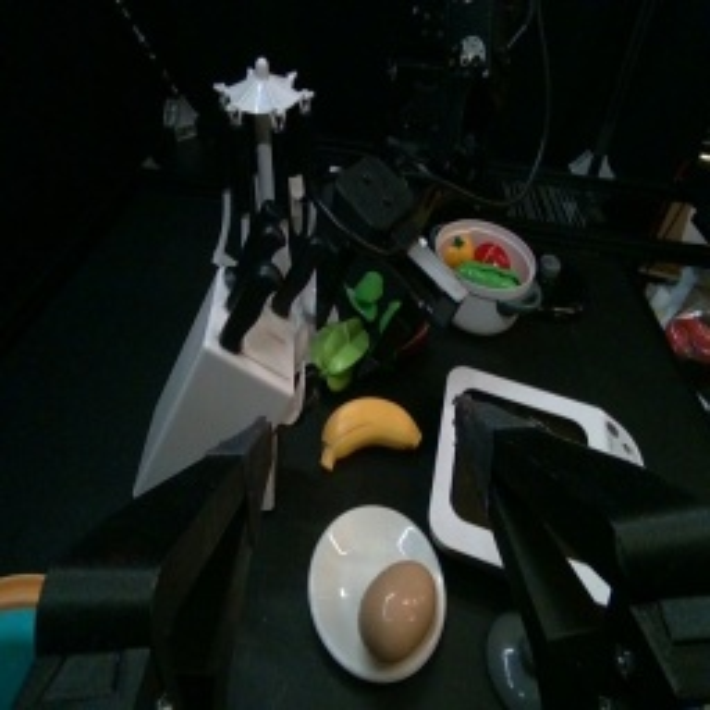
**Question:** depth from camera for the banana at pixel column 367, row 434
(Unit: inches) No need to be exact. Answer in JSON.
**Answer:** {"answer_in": 17}

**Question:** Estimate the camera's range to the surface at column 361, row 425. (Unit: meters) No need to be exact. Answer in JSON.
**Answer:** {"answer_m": 0.43}

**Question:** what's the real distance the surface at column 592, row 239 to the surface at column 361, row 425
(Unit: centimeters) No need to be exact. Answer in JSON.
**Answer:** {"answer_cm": 52}

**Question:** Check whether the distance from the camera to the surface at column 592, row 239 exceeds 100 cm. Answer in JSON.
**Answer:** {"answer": false}

